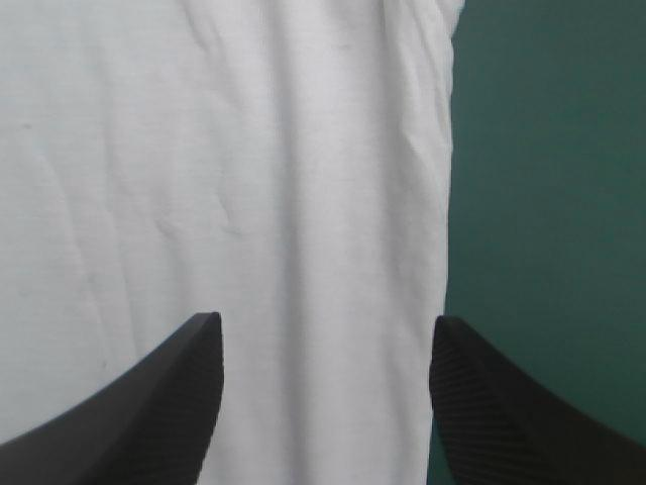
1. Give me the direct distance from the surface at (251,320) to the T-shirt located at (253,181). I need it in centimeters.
6.0 centimetres
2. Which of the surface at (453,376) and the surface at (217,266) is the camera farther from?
The surface at (217,266)
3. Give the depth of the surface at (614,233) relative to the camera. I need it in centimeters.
20.2 centimetres
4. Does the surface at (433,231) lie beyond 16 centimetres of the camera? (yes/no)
Yes
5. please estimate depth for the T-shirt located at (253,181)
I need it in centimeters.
21.1 centimetres
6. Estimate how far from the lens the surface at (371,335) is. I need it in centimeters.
21.3 centimetres
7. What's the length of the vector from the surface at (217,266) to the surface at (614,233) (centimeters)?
16.3 centimetres
